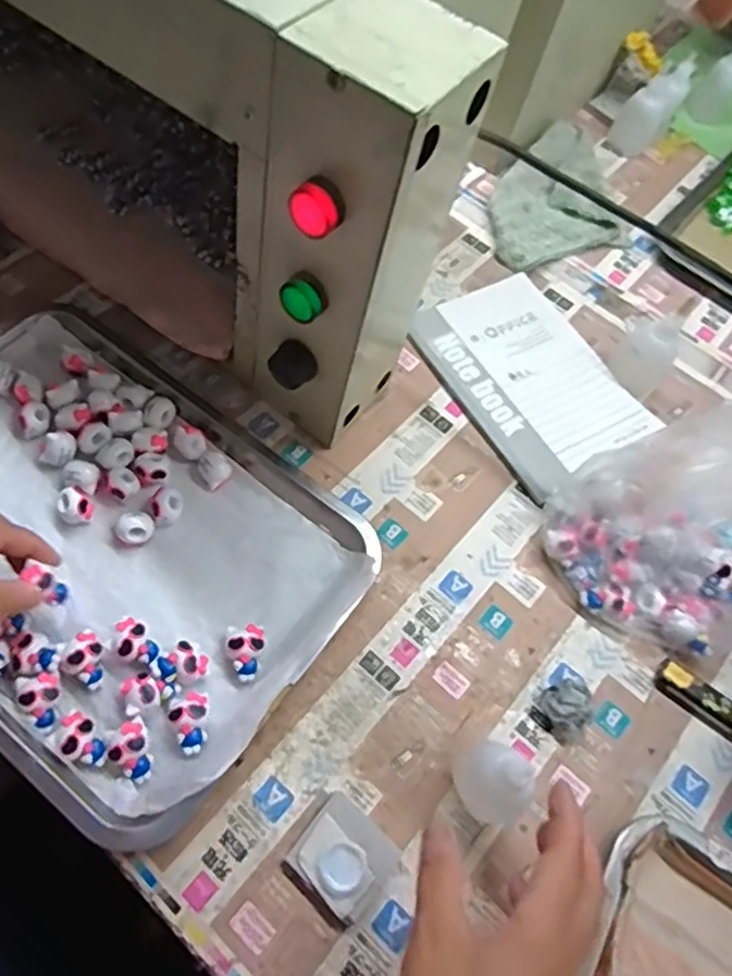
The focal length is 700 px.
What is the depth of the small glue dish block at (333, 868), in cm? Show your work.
Edges: (305, 828), (378, 896)
Actual size: about 5.9 cm
Size in pixels = sqrt((378 - 305)^2 + (896 - 828)^2) = 100 px
Depth = focal length * actual size / size in pixels = 700 * 5.9 / 100 = 41.3 cm
